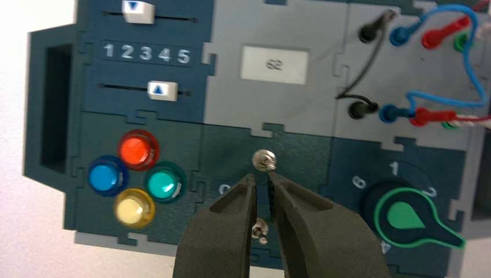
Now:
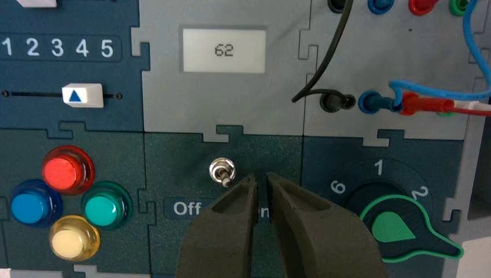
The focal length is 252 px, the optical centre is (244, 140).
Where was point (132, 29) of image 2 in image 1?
[204, 44]
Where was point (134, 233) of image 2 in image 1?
[183, 209]
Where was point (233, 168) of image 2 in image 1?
[273, 158]
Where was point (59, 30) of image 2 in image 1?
[149, 41]
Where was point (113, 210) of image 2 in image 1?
[170, 186]
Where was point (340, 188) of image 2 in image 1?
[360, 183]
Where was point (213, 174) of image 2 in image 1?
[257, 162]
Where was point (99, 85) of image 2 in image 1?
[175, 83]
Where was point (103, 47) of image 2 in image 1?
[181, 55]
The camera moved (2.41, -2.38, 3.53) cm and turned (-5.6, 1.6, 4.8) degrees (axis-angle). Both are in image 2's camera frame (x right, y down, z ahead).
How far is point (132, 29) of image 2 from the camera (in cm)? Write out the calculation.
Same point in image 1: (204, 44)
Lens distortion: small
Without the rotation = (204, 44) rotated by (5.6, -1.6, -4.8) degrees = (185, 18)
Parallax in x = 185 - 132 = 53 px
Pixels from centre = 185 - 244 = -59 px
Depth = (focal length · move right - pixels from centre · move ahead) / parallax = (252 · 2.41 - (-59) · 3.53) / 53 = (607.32 - (-208.27)) / 53 = 815.59 / 53 = 15.4 cm
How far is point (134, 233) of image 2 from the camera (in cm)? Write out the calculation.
Same point in image 1: (183, 209)
Lens distortion: small
Without the rotation = (183, 209) rotated by (5.6, -1.6, -4.8) degrees = (182, 189)
Parallax in x = 182 - 134 = 48 px
Pixels from centre = 182 - 244 = -62 px
Depth = (focal length · move right - pixels from centre · move ahead) / parallax = (252 · 2.41 - (-62) · 3.53) / 48 = (607.32 - (-218.86)) / 48 = 826.18 / 48 = 17.2 cm
